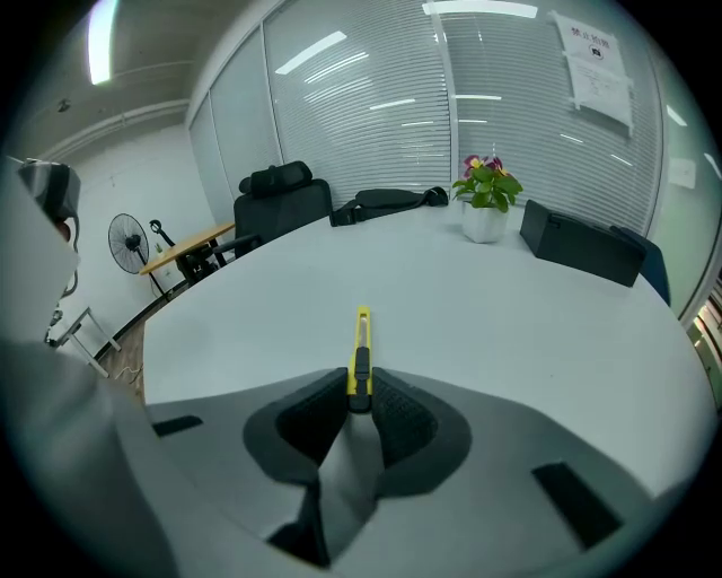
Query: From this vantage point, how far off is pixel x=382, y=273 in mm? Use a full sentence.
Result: In camera coordinates, pixel x=382, y=273 has a depth of 222 mm.
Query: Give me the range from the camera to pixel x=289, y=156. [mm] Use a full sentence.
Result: The camera sees pixel x=289, y=156 at a depth of 929 mm.
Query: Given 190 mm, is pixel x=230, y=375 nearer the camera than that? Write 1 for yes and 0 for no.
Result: 1
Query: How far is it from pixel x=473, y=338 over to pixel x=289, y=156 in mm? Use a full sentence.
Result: Taking depth into account, pixel x=473, y=338 and pixel x=289, y=156 are 1350 mm apart.
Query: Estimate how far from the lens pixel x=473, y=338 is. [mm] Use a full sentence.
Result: The scene depth at pixel x=473, y=338 is 123 mm.
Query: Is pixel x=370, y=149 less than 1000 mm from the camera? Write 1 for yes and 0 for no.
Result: 1
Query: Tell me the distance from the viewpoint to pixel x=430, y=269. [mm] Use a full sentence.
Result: Pixel x=430, y=269 appears at a camera distance of 216 mm.
